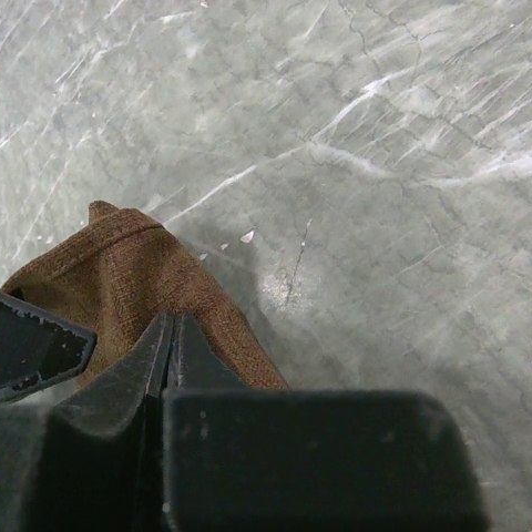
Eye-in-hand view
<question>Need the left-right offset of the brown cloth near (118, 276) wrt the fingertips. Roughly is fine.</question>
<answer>Left 2 cm</answer>
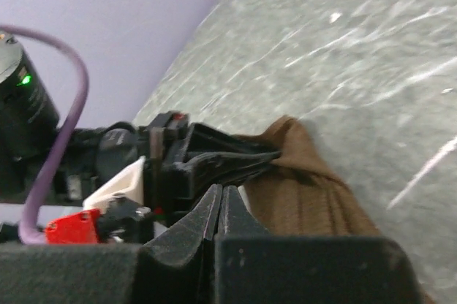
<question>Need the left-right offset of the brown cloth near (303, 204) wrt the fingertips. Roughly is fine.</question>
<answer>Right 6 cm</answer>
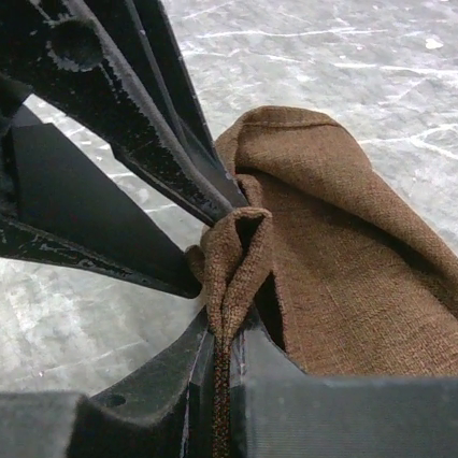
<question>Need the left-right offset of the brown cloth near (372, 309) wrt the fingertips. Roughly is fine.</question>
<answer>Right 5 cm</answer>
